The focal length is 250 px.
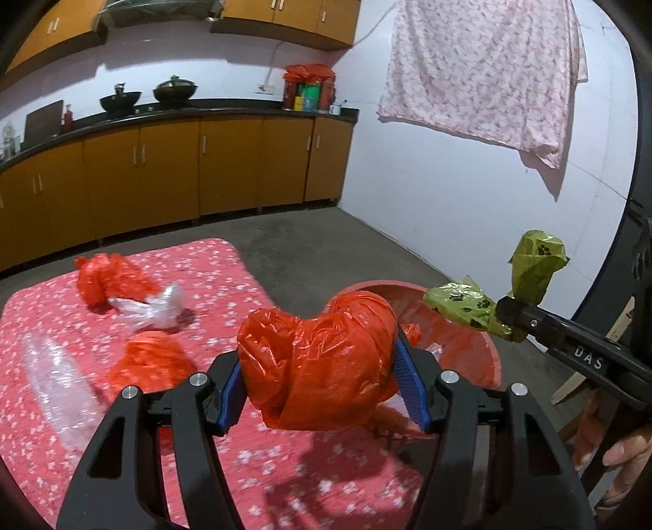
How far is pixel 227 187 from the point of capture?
148.3cm

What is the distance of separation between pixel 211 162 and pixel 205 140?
151 millimetres

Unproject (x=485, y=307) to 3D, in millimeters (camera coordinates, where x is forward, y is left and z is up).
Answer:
(207, -155, -41)

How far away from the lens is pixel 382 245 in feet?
5.43

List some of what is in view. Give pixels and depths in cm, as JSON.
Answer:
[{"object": "crumpled red plastic bag", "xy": [322, 355], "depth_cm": 8.7}]

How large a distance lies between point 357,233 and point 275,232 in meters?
0.56

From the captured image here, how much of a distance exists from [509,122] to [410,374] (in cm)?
140.6

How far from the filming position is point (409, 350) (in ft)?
0.30

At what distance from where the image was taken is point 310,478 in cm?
15.2

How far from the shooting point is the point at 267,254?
4.435ft

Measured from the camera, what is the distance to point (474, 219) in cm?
118.2

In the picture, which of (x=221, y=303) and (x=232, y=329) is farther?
(x=221, y=303)

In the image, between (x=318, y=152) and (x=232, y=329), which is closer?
(x=232, y=329)

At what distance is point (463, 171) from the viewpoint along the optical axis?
3.827ft

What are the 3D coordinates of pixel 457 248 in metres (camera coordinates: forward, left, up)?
(1.315, -0.765, 0.097)

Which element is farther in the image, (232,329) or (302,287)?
(302,287)

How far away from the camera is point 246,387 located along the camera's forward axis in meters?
0.09

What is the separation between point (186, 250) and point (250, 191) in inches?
51.71
